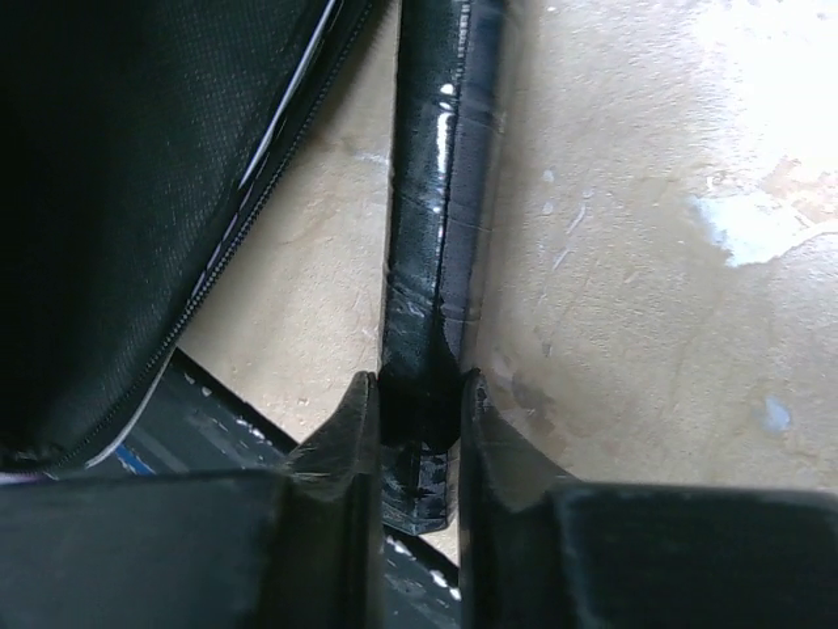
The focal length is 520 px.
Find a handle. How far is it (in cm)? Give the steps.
Pixel: (439, 197)
Opposite edges: (388, 260), (472, 269)
Span in pixels = sqrt((472 - 388)^2 + (269 - 260)^2) = 84 px
Real span ≈ 2.0 cm
Depth = focal length * real span / span in pixels = 520 * 2.0 / 84 = 12.4 cm
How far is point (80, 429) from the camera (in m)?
0.163
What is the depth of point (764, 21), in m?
0.102
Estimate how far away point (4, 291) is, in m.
0.164
